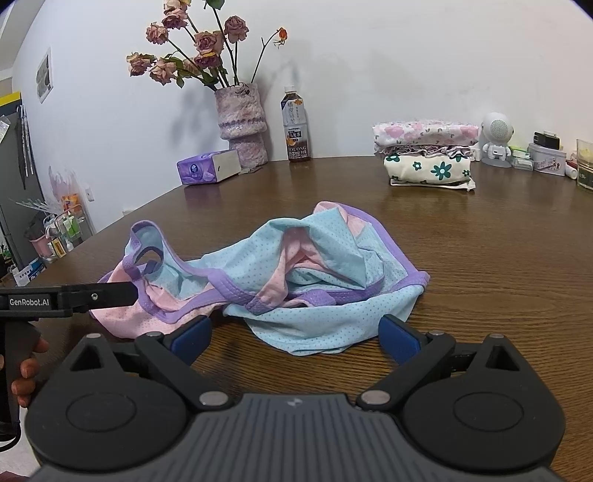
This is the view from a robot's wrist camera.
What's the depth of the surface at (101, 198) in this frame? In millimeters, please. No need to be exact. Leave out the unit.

1306

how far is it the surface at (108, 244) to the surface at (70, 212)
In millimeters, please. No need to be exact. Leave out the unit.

1486

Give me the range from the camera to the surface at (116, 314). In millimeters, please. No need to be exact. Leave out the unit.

206

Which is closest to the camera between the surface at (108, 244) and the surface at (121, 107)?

surface at (108, 244)

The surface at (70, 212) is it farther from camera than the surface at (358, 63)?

yes

